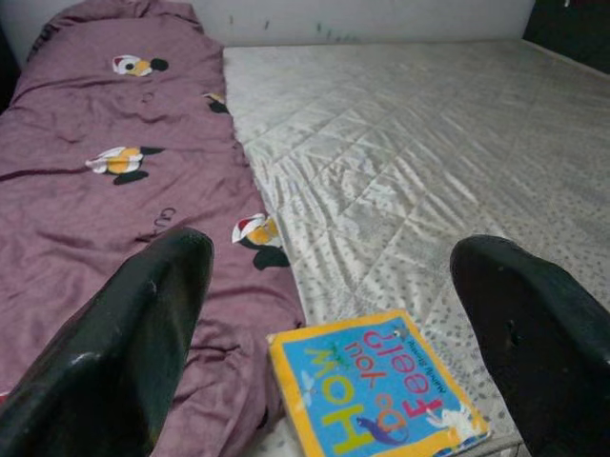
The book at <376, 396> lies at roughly 38.5 centimetres from the camera.
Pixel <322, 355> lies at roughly 41.1 centimetres from the camera.
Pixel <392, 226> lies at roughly 61.5 centimetres from the camera.
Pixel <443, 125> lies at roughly 90.6 centimetres from the camera.
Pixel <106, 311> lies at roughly 6.3 centimetres from the camera.
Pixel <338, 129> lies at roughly 86.7 centimetres from the camera.
